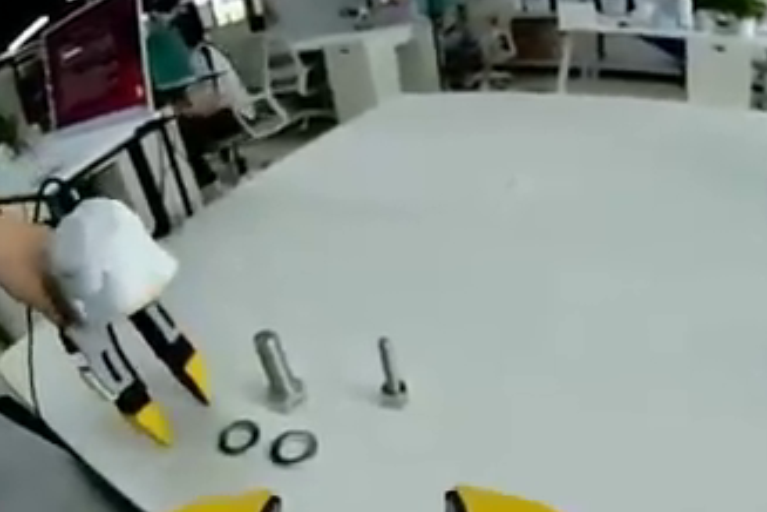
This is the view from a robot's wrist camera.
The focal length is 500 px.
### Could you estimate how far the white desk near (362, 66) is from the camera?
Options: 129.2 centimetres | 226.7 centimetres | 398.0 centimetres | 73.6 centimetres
398.0 centimetres

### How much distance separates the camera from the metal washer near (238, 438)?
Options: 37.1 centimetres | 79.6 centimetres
37.1 centimetres

